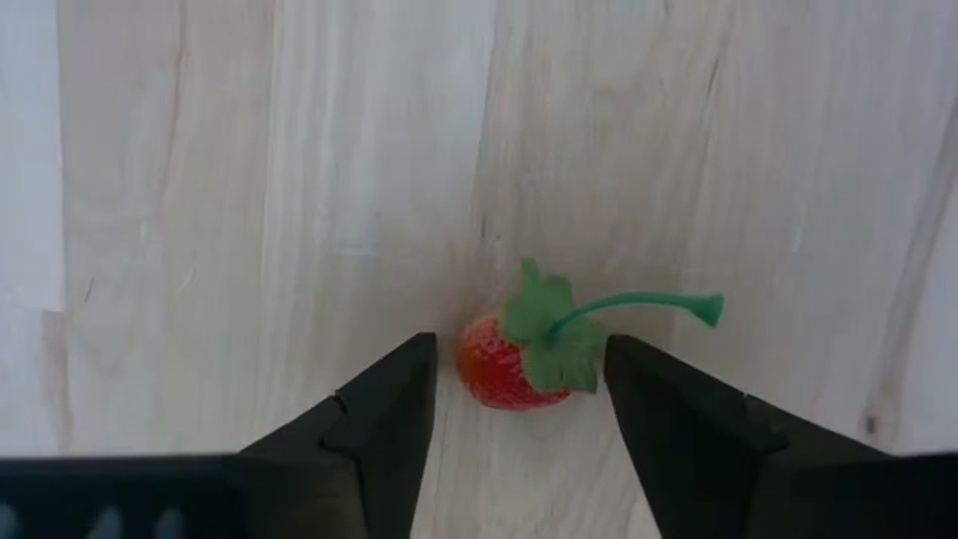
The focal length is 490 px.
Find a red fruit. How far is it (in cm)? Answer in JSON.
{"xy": [490, 357], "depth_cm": 9.4}
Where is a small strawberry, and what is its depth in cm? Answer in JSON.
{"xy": [533, 345], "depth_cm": 9.3}
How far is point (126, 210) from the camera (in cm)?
10.8
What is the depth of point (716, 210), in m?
0.10
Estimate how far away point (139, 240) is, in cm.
10.9
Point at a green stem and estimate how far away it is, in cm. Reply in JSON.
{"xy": [707, 304], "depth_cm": 10.4}
